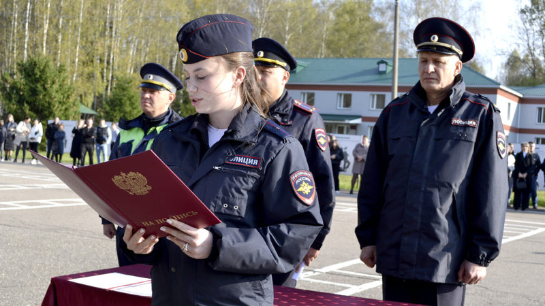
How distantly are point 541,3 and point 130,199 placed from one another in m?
54.9

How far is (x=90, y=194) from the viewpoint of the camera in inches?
84.5

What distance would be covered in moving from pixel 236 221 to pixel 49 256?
6.10m

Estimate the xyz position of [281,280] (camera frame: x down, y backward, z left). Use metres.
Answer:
(0.82, -3.99, -0.05)

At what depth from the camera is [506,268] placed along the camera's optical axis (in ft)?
28.6

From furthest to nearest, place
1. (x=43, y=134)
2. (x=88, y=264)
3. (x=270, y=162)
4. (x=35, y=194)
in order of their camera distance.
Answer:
1. (x=43, y=134)
2. (x=35, y=194)
3. (x=88, y=264)
4. (x=270, y=162)

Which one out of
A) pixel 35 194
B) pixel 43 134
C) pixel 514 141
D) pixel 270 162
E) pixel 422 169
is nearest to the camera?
pixel 270 162

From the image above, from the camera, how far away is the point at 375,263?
3.63 m

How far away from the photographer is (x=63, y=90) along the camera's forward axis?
3831 centimetres

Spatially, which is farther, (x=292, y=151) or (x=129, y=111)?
(x=129, y=111)

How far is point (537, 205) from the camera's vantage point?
20844 millimetres

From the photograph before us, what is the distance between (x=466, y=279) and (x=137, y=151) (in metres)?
2.54

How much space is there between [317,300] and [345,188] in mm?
20262

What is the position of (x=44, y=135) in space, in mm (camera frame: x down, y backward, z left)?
(-1022, -36812, 13412)

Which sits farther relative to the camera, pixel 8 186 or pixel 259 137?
pixel 8 186

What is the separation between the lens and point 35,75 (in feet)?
122

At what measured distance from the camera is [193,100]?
7.68ft

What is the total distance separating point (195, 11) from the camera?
2180 inches

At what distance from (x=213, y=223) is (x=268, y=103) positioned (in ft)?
2.61

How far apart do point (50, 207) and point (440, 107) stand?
10201mm

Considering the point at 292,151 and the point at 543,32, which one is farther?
the point at 543,32

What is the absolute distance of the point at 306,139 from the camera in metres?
4.22

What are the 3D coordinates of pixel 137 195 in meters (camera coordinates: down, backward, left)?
(0.14, -2.01, 0.43)
